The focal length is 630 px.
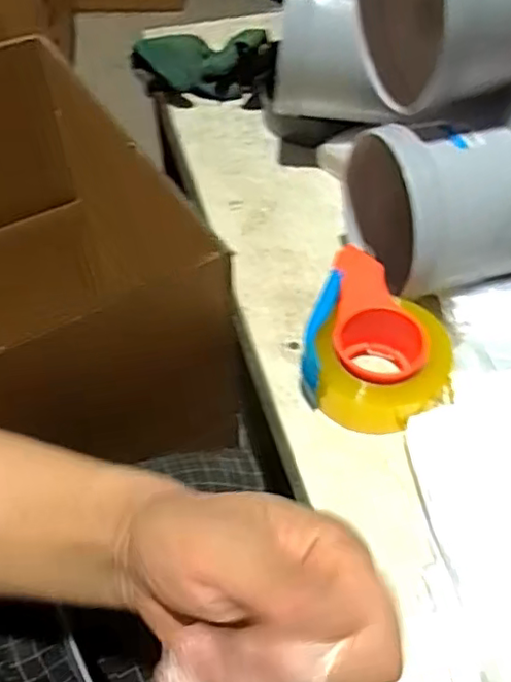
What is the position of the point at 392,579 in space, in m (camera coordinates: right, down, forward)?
(0.104, 0.181, 0.462)

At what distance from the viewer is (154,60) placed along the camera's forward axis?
2.874 ft

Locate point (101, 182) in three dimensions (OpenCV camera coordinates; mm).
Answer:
(-251, -254, 1046)

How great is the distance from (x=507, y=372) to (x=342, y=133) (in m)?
0.37

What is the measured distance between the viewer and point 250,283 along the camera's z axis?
687mm

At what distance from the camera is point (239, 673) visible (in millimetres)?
173

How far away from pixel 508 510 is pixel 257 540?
0.34 meters

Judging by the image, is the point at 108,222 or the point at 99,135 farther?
the point at 108,222

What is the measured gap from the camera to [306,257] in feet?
2.28

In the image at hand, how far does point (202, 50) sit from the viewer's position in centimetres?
88.8

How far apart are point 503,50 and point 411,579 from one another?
40.9 cm

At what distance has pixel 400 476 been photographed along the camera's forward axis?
0.52 meters

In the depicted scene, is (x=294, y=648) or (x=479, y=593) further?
(x=479, y=593)

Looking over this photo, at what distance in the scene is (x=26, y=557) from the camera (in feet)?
0.91

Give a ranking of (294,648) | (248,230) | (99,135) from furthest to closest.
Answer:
1. (99,135)
2. (248,230)
3. (294,648)

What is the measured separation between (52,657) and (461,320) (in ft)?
1.46

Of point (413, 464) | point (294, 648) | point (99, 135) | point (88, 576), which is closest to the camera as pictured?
point (294, 648)

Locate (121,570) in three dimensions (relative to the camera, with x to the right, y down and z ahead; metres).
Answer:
(-0.056, 0.096, 0.254)

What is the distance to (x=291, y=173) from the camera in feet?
2.65

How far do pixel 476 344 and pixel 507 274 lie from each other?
0.10 m

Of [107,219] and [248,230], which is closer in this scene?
[248,230]

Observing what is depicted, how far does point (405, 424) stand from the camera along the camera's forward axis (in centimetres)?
53.7

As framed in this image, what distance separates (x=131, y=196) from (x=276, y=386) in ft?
1.96
